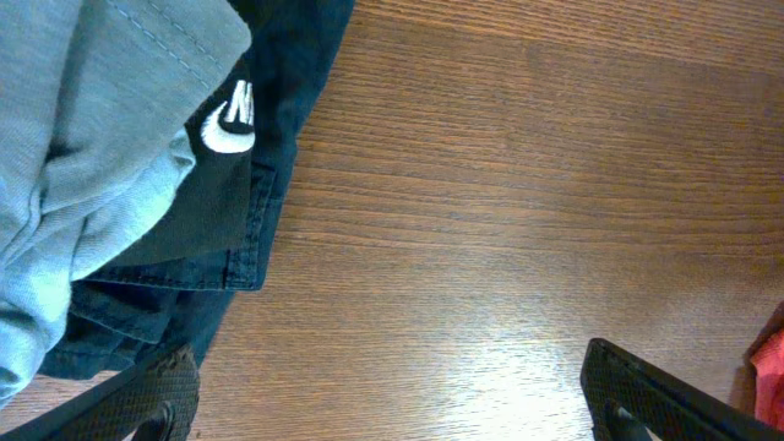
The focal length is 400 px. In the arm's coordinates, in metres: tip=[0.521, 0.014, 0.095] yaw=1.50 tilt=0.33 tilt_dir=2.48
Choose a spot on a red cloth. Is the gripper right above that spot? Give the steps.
Red cloth: pixel (766, 357)
Where the gripper would land: (350, 252)
Offset right in the image ≈ 0.271 m
Offset up in the image ≈ -0.082 m
Image right, in the arm's axes = (cos(yaw), sin(yaw)) = (cos(1.50), sin(1.50)) = (0.071, 0.997)
Image up, in the arm's axes = (-sin(yaw), cos(yaw)) = (-0.997, 0.071)
Move = offset right · image right + offset up · image up = 0.271 · (0.071, 0.997) + (-0.082) · (-0.997, 0.071) = (0.101, 0.264) m
Target = tip + move = (0.521, 0.014) + (0.101, 0.264) = (0.622, 0.278) m
Length of the move = √(0.101² + 0.264²) = 0.283 m
Lined up (within 0.02 m)? 0.283 ≥ 0.02, so no
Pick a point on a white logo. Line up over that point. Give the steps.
White logo: pixel (222, 141)
Where the gripper would land: (350, 252)
Offset right in the image ≈ -0.046 m
Offset up in the image ≈ 0.052 m
Image right, in the arm's axes = (cos(yaw), sin(yaw)) = (cos(1.50), sin(1.50)) = (0.071, 0.997)
Image up, in the arm's axes = (-sin(yaw), cos(yaw)) = (-0.997, 0.071)
Move = offset right · image right + offset up · image up = -0.046 · (0.071, 0.997) + 0.052 · (-0.997, 0.071) = (-0.055, -0.042) m
Target = tip + move = (0.521, 0.014) + (-0.055, -0.042) = (0.466, -0.028) m
Length of the move = √((-0.055)² + (-0.042)²) = 0.069 m
Lined up before the move (within 0.02 m)? 0.069 ≥ 0.02, so no
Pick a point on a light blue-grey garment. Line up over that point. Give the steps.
Light blue-grey garment: pixel (115, 65)
Where the gripper would land: (350, 252)
Offset right in the image ≈ -0.059 m
Offset up in the image ≈ 0.068 m
Image right, in the arm's axes = (cos(yaw), sin(yaw)) = (cos(1.50), sin(1.50)) = (0.071, 0.997)
Image up, in the arm's axes = (-sin(yaw), cos(yaw)) = (-0.997, 0.071)
Move = offset right · image right + offset up · image up = -0.059 · (0.071, 0.997) + 0.068 · (-0.997, 0.071) = (-0.072, -0.054) m
Target = tip + move = (0.521, 0.014) + (-0.072, -0.054) = (0.449, -0.040) m
Length of the move = √((-0.072)² + (-0.054)²) = 0.090 m
Lined up before the move (within 0.02 m)? 0.090 ≥ 0.02, so no
